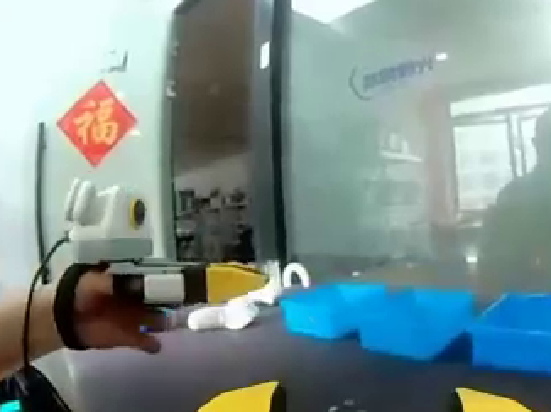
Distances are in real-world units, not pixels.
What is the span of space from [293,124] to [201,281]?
879 millimetres

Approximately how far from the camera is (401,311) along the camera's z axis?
0.529m

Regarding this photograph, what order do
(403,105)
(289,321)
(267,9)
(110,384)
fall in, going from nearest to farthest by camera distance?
(110,384) < (289,321) < (403,105) < (267,9)

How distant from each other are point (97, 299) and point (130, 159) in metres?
1.655

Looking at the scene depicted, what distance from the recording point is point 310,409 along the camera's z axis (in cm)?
31.4

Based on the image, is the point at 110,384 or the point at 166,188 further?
the point at 166,188

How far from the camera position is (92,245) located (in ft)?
0.874

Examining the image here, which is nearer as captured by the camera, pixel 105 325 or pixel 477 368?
pixel 105 325

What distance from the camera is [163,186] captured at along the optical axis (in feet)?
6.109

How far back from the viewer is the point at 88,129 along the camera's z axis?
5.404 ft

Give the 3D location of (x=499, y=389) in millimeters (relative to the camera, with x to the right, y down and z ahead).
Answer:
(211, 186, 271)

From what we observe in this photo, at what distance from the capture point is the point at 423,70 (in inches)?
28.74

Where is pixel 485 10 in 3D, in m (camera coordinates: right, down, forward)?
(0.422, -0.441, 0.598)

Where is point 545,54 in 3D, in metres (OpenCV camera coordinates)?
(0.500, -0.314, 0.510)

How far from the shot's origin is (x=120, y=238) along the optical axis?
275mm

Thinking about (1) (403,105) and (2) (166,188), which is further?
(2) (166,188)

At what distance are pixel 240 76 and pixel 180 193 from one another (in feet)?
2.403

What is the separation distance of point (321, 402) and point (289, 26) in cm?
110.4

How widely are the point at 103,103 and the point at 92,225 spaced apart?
1700mm

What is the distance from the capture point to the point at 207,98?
1621 millimetres

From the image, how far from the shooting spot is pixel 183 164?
5.964ft

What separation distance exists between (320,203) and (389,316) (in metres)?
0.517

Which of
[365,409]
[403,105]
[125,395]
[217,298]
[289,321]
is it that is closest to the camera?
[217,298]
